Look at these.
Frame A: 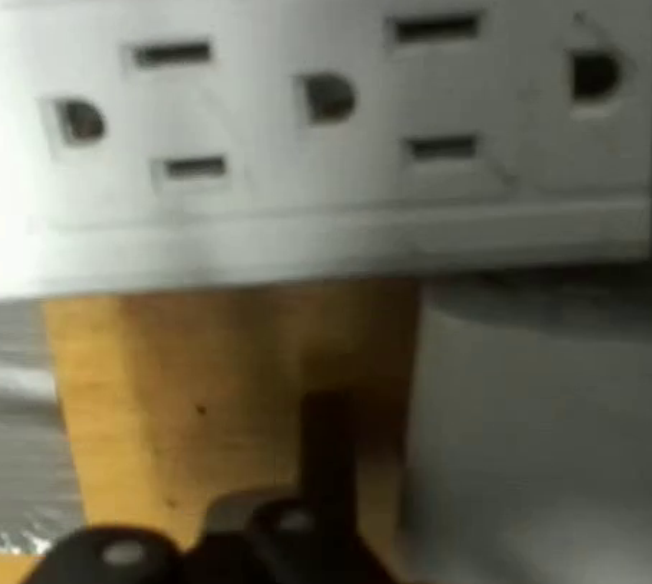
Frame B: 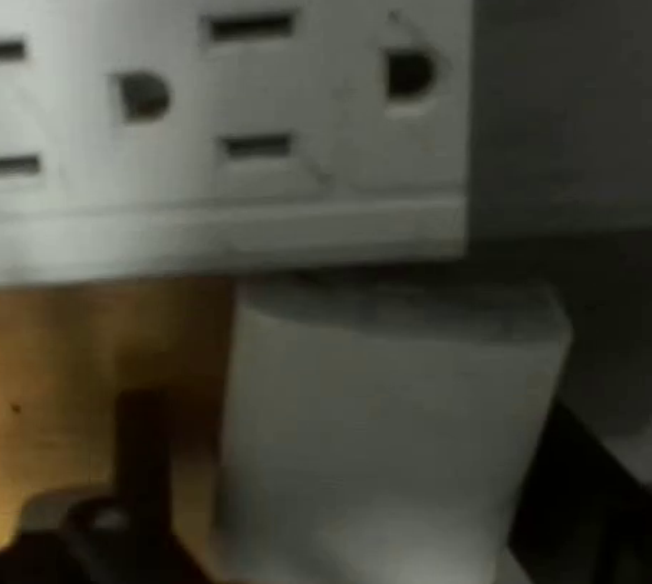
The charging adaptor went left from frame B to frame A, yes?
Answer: No.
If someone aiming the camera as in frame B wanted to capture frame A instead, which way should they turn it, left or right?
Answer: Left.
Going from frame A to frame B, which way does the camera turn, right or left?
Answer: Right.
